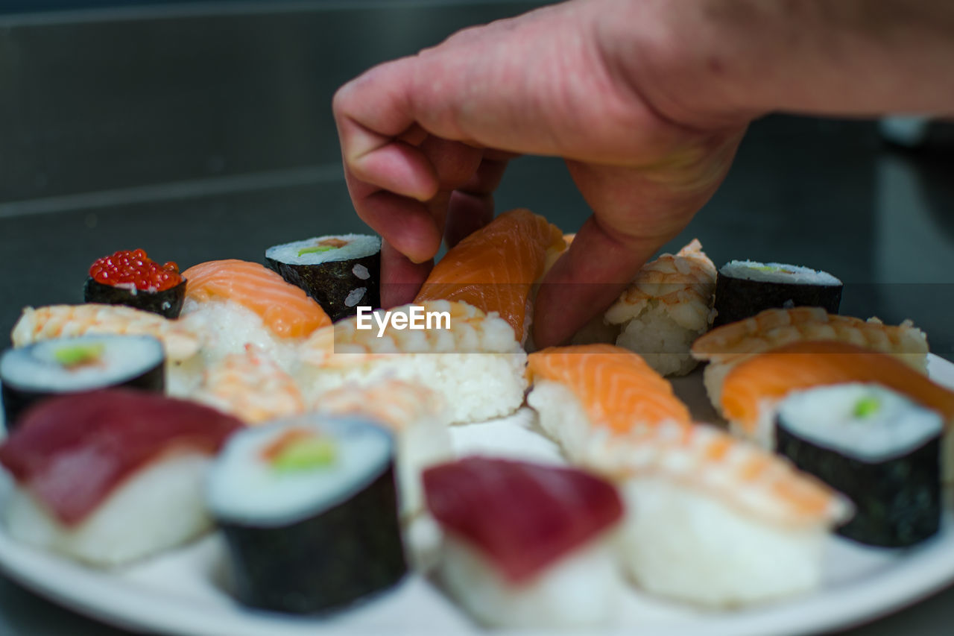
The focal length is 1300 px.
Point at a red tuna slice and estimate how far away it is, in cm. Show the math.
Location: (519, 510)
Opposite edges: (428, 499), (614, 521)
Size in the image = √((614 - 428)² + (521 - 499)²) = 187 px
True size ≈ 3.2 cm
Distance from the camera = focal length · true size / size in the image = 1300 · 3.2 / 187 = 22.2 cm
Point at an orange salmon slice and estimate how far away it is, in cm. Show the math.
Location: (610, 385)
Opposite edges: (531, 354), (690, 417)
Size in the image = √((690 - 531)² + (417 - 354)²) = 171 px
True size ≈ 3.9 cm
Distance from the camera = focal length · true size / size in the image = 1300 · 3.9 / 171 = 29.6 cm
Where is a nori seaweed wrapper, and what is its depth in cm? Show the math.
Location: (320, 554)
Opposite edges: (232, 582), (399, 529)
Size in the image = √((399 - 232)² + (582 - 529)²) = 175 px
True size ≈ 3.1 cm
Distance from the camera = focal length · true size / size in the image = 1300 · 3.1 / 175 = 23.0 cm
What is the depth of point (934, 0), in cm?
22.6
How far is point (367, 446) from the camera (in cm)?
23.9
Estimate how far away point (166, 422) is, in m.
0.249
